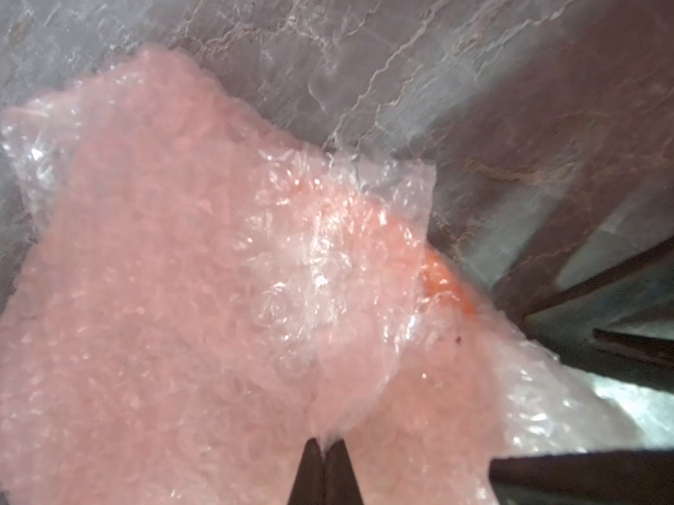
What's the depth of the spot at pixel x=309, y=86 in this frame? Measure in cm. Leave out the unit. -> 12.3
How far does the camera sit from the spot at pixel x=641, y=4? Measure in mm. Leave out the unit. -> 105
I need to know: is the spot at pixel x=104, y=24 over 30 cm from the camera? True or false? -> False.
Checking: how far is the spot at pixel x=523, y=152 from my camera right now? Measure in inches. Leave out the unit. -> 4.3
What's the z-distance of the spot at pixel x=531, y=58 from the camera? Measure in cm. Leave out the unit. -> 11.0
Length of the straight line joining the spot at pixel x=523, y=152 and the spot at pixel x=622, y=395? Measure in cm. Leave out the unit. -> 7.5
